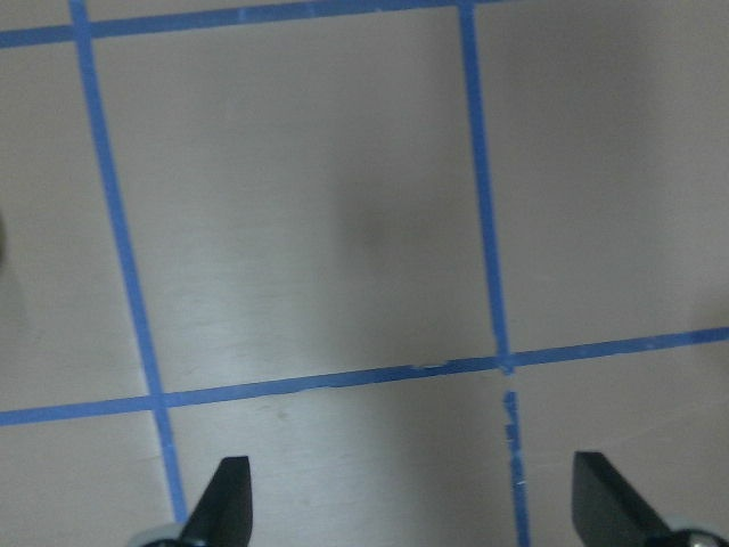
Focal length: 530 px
Input: Can you tell how far the point at (654, 359) is from the camera? Give it in inches. A rough figure will do. Don't use digits.
Output: fifteen inches
Input: How far is the point at (469, 470) from where the picture was taken? Give it in inches. A rough figure will do. Don't use digits.
Output: fifteen inches
Input: The point at (469, 470) to the point at (621, 254), how far? Give it in inches. A rough figure will do. Don't use digits.
Output: seven inches
Input: Give me the direct distance from the point at (234, 275) to the point at (654, 359). Give it in inches. A rough figure will do. Don't use digits.
Output: twelve inches
Input: Looking at this photo, what's the depth of the point at (539, 31)? Give it in inches. A rough figure will do. Don't use digits.
Output: thirteen inches
Input: The point at (234, 275) — depth? Give it in inches. A rough figure will do. Don't use digits.
Output: fourteen inches
Input: How far from the point at (420, 31) is the point at (539, 31)? Give it in inches. A rough figure will do. Don't use digits.
Output: three inches
Input: What's the distance from my viewpoint to the point at (420, 31)? Give it in inches. A rough figure will do. Don't use digits.
Output: thirteen inches
